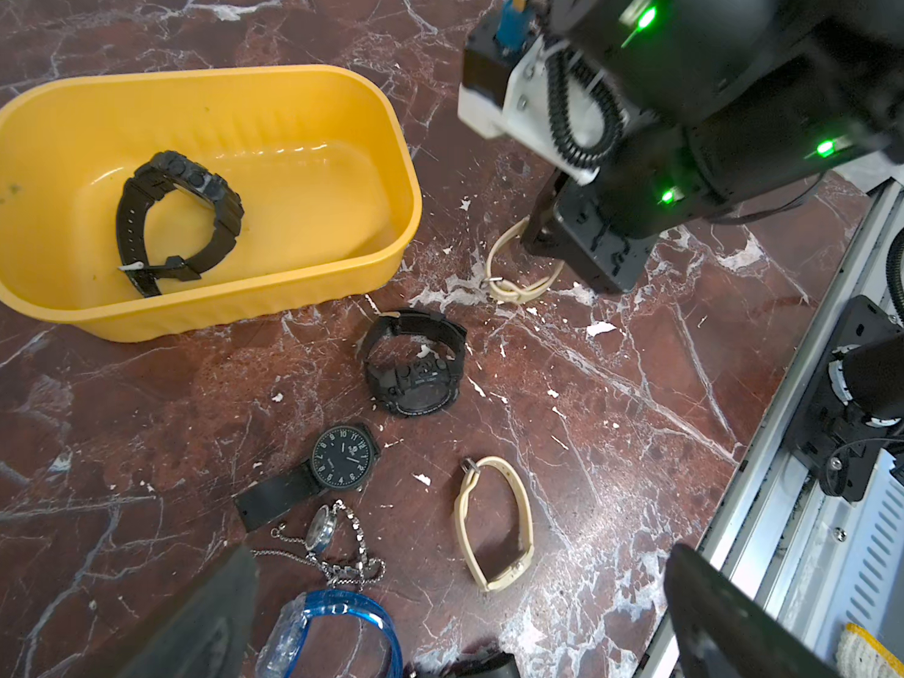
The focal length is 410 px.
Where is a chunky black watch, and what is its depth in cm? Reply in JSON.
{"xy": [167, 173], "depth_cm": 27.0}
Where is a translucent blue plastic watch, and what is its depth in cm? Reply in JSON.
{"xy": [326, 603], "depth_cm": 22.4}
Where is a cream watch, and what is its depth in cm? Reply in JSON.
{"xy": [473, 468], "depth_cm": 27.6}
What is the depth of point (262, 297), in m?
0.265
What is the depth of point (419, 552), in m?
0.269
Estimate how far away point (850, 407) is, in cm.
35.9
